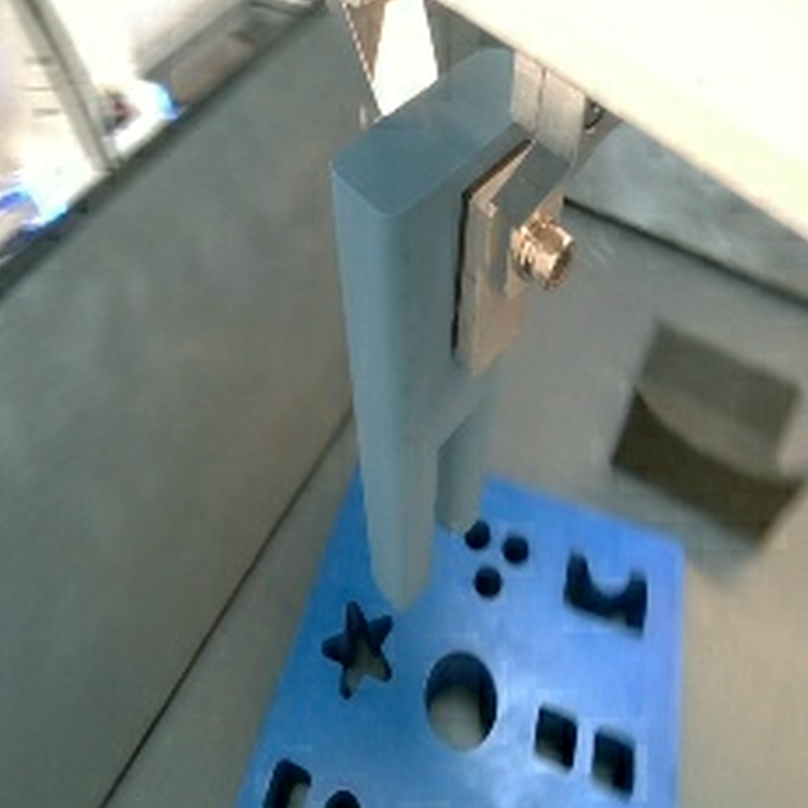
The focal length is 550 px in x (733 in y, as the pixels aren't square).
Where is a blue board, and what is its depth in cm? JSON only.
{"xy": [547, 634], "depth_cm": 33.9}
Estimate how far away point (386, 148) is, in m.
0.119
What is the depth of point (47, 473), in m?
0.337
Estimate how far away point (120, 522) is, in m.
0.361
